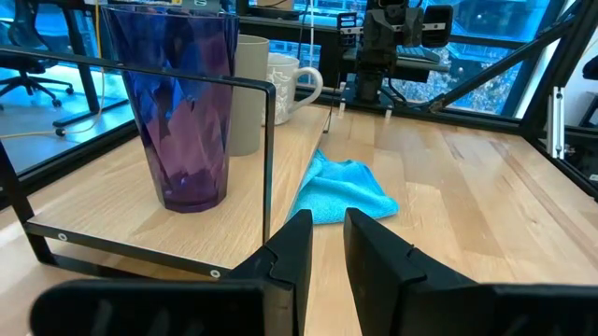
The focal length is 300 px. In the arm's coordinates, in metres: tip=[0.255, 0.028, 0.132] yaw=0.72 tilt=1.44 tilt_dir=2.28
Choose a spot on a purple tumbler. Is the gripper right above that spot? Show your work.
Purple tumbler: at (169, 37)
Spot straight below the gripper: below the image
Error right in the image ≈ -0.097 m
Error up in the image ≈ 0.113 m
Image right, in the arm's axes = (cos(yaw), sin(yaw)) = (cos(0.72), sin(0.72)) = (0.752, 0.659)
Image up, in the arm's axes = (-sin(yaw), cos(yaw)) = (-0.659, 0.752)
Move = error right * image right + error up * image up = -0.097 * (0.752, 0.659) + 0.113 * (-0.659, 0.752) = (-0.147, 0.021) m
New position = tip + move = (0.255, 0.028) + (-0.147, 0.021) = (0.108, 0.049) m
Distance to move = sqrt((-0.147)^2 + 0.021^2) = 0.148 m
Lined up (within 0.02 m)? 0.148 >= 0.02, so no
